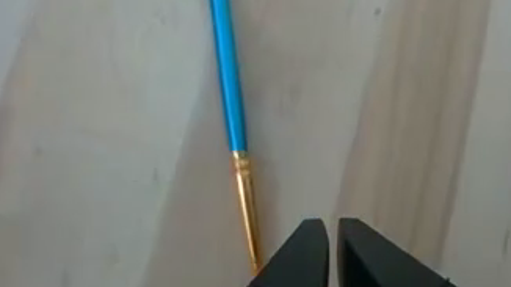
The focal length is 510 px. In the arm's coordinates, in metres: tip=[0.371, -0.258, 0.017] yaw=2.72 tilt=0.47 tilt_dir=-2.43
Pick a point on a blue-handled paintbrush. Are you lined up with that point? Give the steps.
Blue-handled paintbrush: pixel (221, 19)
Going straight down, the gripper lands at: (301, 228)
Error right in the image ≈ -0.022 m
Error up in the image ≈ 0.056 m
Image right, in the arm's axes = (cos(yaw), sin(yaw)) = (cos(2.72), sin(2.72)) = (-0.912, 0.409)
Image up, in the arm's axes = (-sin(yaw), cos(yaw)) = (-0.409, -0.912)
Move = error right * image right + error up * image up = -0.022 * (-0.912, 0.409) + 0.056 * (-0.409, -0.912) = (-0.003, -0.060) m
Target = tip + move = (0.371, -0.258) + (-0.003, -0.060) = (0.368, -0.318) m
Length of the move = sqrt((-0.003)^2 + (-0.060)^2) = 0.060 m
Lined up (within 0.02 m)? 0.060 >= 0.02, so no
